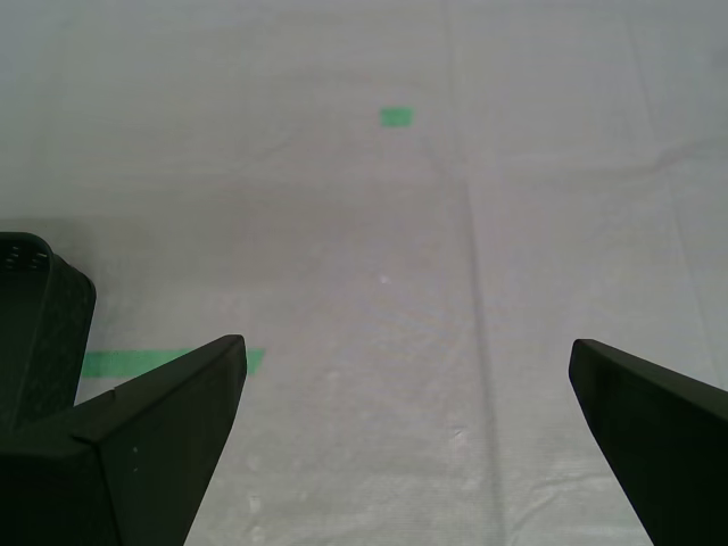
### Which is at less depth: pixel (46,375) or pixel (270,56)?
Pixel (46,375).

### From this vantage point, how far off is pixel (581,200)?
36.2 centimetres.

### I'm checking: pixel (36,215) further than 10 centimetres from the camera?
Yep.

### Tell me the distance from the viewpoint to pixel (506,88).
39.7 centimetres.

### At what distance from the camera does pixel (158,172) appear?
36.6 centimetres.

